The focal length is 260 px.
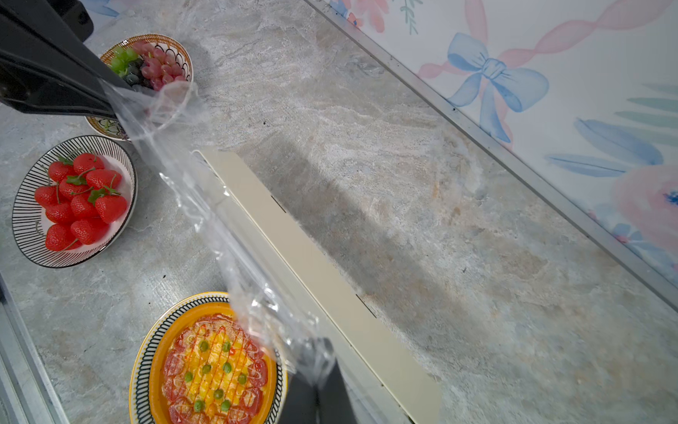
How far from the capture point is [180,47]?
437 mm

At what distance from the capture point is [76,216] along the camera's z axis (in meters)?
0.371

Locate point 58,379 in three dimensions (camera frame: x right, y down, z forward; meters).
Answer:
(-0.405, 0.226, 0.351)

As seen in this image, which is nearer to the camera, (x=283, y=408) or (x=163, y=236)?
(x=283, y=408)

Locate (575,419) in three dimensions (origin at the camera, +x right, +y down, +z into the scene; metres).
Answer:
(0.296, 0.243, 0.351)

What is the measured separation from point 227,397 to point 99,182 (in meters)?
0.355

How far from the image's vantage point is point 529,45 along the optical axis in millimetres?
327

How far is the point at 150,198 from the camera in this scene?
1.355ft

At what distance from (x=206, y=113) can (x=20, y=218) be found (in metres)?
0.319

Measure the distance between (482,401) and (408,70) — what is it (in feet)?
1.595

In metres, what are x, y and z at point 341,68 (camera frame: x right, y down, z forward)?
(0.002, -0.247, 0.470)

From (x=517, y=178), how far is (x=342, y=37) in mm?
384

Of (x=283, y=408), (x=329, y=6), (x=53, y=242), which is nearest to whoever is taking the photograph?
(x=283, y=408)

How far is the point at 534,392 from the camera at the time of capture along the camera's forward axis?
35.7 centimetres

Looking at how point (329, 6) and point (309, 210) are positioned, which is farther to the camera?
point (329, 6)

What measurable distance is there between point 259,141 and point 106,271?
0.309m

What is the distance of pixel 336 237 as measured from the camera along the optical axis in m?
0.400

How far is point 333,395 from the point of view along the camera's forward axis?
6.8cm

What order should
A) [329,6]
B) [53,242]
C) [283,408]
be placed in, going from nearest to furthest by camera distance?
1. [283,408]
2. [53,242]
3. [329,6]

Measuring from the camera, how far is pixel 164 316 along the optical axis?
34.0cm

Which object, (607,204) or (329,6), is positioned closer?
(607,204)

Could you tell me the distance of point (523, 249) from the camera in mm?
398

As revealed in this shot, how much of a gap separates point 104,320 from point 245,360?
0.231 metres
